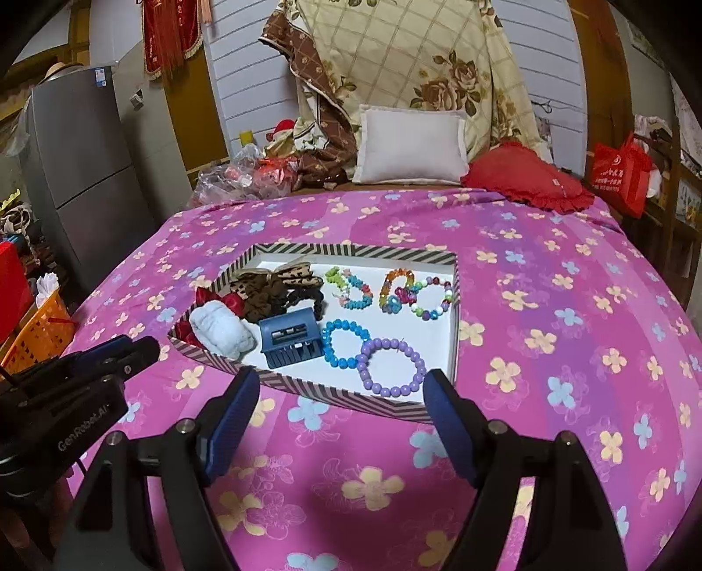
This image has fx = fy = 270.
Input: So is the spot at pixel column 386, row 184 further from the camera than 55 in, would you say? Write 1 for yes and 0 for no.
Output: 0
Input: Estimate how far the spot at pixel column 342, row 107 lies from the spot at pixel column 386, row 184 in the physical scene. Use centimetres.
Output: I get 36.3 cm.
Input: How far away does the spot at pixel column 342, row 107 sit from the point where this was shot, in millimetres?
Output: That's 823 mm.
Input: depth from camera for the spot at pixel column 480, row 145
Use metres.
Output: The depth is 0.788 m.
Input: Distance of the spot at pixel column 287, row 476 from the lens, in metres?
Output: 0.186 m from the camera.
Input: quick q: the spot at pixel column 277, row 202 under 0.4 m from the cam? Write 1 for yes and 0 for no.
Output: 0
